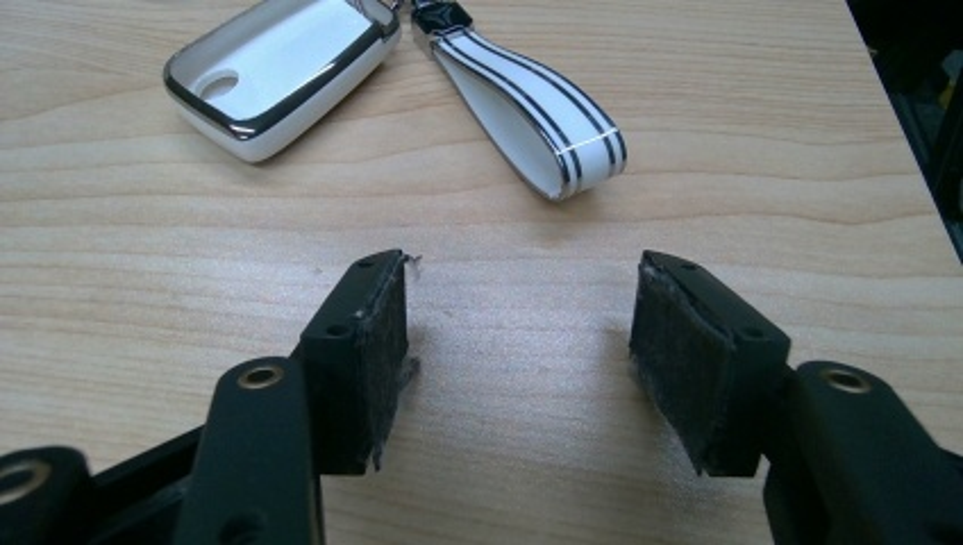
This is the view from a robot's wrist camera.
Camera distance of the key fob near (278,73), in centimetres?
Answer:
From the lens, the key fob near (278,73) is about 13.2 cm away.
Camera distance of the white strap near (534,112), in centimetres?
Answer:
From the lens, the white strap near (534,112) is about 11.8 cm away.
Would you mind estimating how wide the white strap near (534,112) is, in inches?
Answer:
From the image, the width of the white strap near (534,112) is estimated at 0.9 in.
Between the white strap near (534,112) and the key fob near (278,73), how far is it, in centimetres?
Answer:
A straight line from the key fob near (278,73) to the white strap near (534,112) would be 7.0 cm long.
